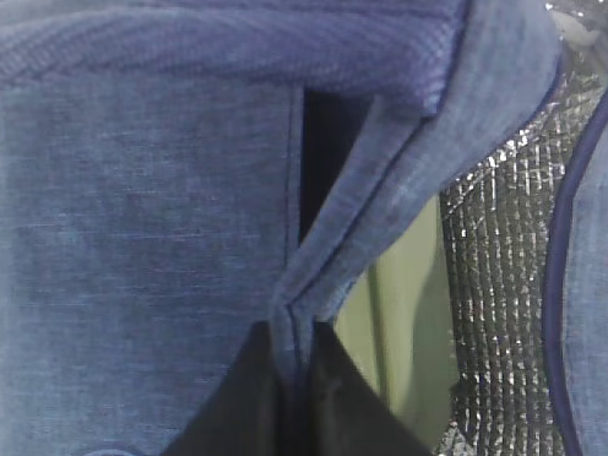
What is the depth value of the navy lunch bag at x=134, y=240, in cm? About 14.0 cm.
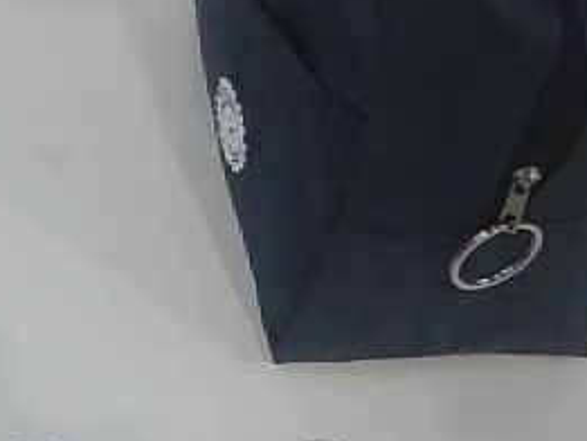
What is the depth value of the white round emblem at x=228, y=124, in cm? About 41.2 cm.
